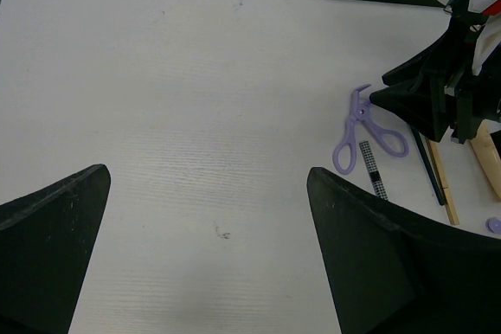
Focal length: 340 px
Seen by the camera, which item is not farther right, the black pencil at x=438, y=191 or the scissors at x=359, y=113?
the scissors
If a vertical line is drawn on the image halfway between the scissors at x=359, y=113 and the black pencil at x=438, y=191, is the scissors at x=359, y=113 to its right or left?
left
